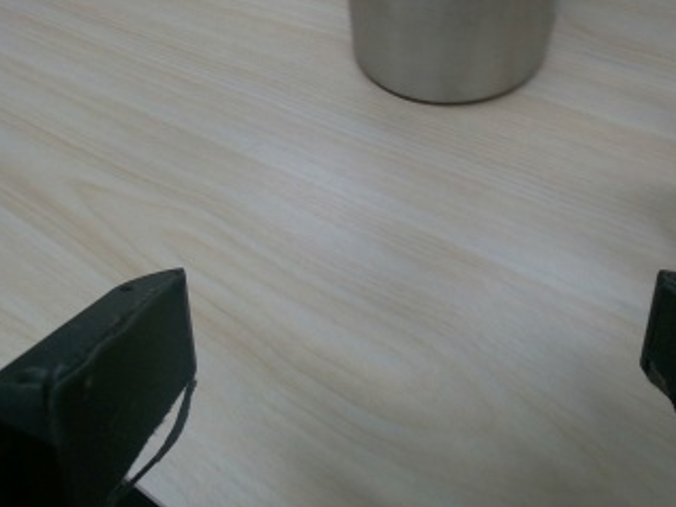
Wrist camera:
Operator: How far does pixel 452,371 lie from the point of view of this shot? Measure in cm.
Robot: 13.3
Operator: What's the range from the camera to pixel 606,242? Measure in cm.
Robot: 14.8
Operator: In this image, which is closer: pixel 662,191 or pixel 435,99?
Robot: pixel 662,191
Operator: Along the viewing direction, how far away is pixel 197,311? Measure in cm.
Robot: 15.5
Operator: What is the depth value of pixel 636,225? Measure in cm.
Robot: 15.0
